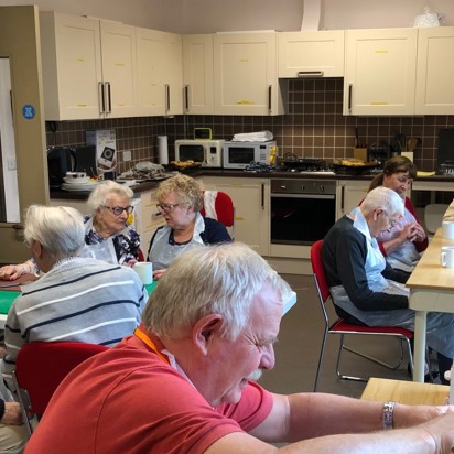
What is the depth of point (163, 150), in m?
6.926
